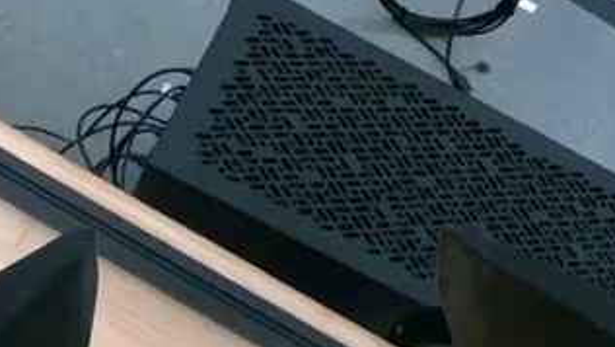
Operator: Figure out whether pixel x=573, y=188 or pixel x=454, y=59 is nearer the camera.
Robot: pixel x=573, y=188
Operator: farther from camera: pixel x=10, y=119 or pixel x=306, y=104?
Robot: pixel x=10, y=119
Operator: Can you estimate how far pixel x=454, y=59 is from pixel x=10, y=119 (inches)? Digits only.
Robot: 38.3
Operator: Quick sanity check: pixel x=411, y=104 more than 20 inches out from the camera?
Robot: yes
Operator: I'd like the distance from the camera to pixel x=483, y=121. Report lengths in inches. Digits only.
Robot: 29.3
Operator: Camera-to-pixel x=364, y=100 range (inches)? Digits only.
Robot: 27.7
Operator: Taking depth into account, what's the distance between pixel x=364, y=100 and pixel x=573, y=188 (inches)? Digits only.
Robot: 10.2
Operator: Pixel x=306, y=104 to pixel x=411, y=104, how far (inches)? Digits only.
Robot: 4.8
